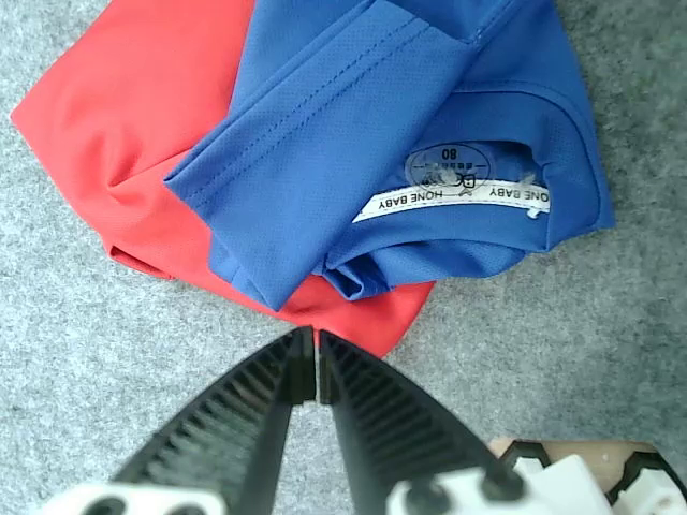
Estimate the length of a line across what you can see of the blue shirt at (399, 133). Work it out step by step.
Physical size ≈ 16.3 cm
Opposite edges: (173, 173), (587, 101)
Size in the image = √((587 − 173)² + (173 − 101)²) = 420 px
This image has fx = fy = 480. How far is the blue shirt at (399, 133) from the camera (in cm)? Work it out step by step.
Depth = focal length × physical size / size in the image = 480 × 16.3 / 420 = 18.6 cm
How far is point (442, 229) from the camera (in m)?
0.206
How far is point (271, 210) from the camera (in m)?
0.189
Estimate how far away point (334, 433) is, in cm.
25.4
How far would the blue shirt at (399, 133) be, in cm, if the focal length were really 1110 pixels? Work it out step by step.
Depth = focal length × physical size / size in the image = 1110 × 16.3 / 420 = 43.1 cm
